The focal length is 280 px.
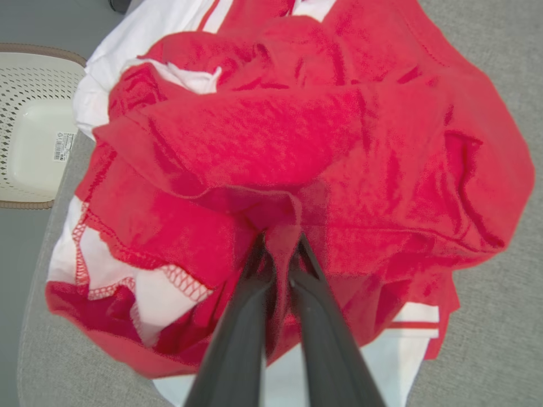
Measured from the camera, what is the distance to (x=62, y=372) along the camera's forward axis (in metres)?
0.167

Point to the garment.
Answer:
[293,142]

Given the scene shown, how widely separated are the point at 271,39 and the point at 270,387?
176mm

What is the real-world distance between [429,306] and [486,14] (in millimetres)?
184

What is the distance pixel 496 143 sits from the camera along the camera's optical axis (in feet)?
0.401

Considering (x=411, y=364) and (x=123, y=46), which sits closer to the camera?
(x=411, y=364)

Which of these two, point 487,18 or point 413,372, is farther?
point 487,18

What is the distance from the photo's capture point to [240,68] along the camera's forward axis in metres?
0.148

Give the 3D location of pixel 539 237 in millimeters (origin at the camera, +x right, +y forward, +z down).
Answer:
(148, 144, 19)

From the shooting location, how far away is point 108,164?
140 millimetres

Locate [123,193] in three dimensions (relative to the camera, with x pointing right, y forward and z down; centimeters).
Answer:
(-6.8, 13.3, -0.5)

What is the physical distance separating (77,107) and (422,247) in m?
0.194

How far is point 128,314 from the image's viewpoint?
5.38 inches

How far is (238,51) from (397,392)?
18.8 cm

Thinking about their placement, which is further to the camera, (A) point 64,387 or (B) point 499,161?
(A) point 64,387

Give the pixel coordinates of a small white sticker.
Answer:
(61, 147)

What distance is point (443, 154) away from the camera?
0.395 ft

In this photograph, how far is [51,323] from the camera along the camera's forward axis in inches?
6.72

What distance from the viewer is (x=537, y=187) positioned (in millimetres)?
147
